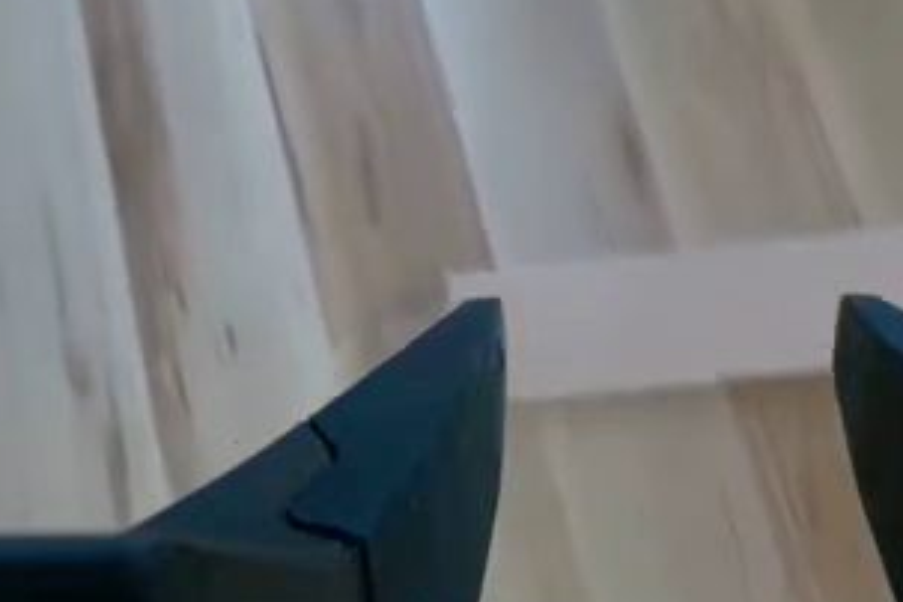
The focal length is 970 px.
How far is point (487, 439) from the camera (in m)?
0.09
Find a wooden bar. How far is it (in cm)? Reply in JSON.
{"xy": [716, 311], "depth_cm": 23.3}
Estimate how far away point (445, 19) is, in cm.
25.3
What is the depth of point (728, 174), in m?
0.24
